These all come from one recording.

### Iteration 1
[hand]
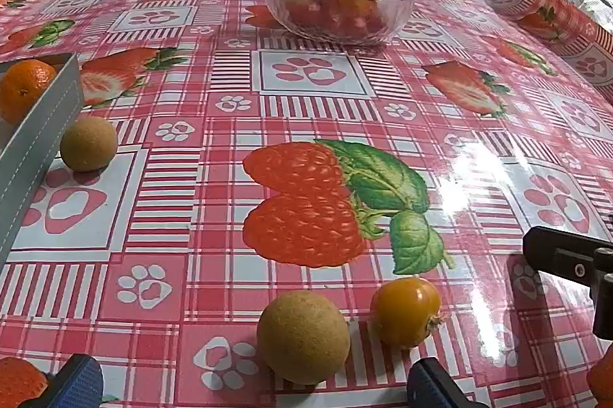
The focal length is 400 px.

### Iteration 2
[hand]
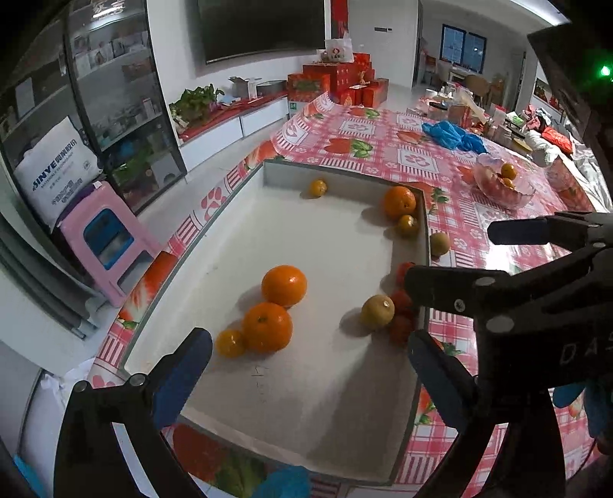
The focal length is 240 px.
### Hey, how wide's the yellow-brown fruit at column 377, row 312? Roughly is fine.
3 cm

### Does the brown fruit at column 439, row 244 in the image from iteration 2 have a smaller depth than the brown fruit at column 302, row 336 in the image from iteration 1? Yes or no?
no

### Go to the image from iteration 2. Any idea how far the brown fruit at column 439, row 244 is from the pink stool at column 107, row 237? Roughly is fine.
111 cm

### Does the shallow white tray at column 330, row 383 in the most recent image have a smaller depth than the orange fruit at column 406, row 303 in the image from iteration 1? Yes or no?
no

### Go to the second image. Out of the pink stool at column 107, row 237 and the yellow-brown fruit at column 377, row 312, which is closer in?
the yellow-brown fruit

